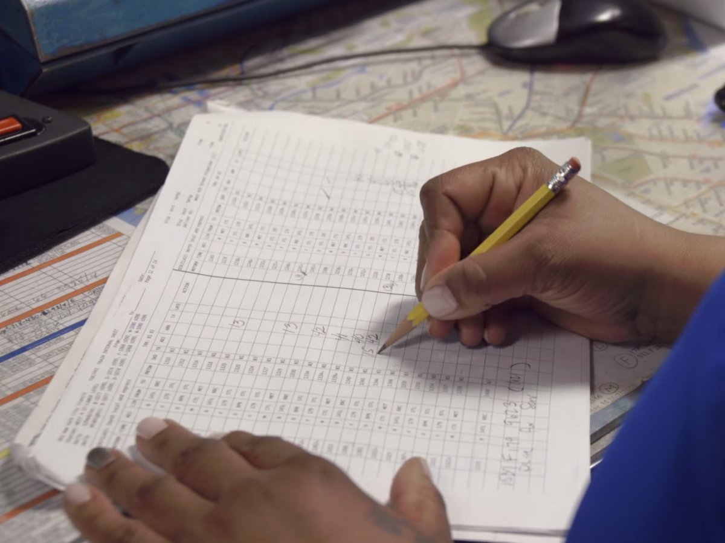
I'd like the distance from the camera to the yellow pencil near <499, 236>. I need it in centimetres. Answer: 62.5
Can I get the width of the yellow pencil near <499, 236> in centimetres? Answer: 0.7
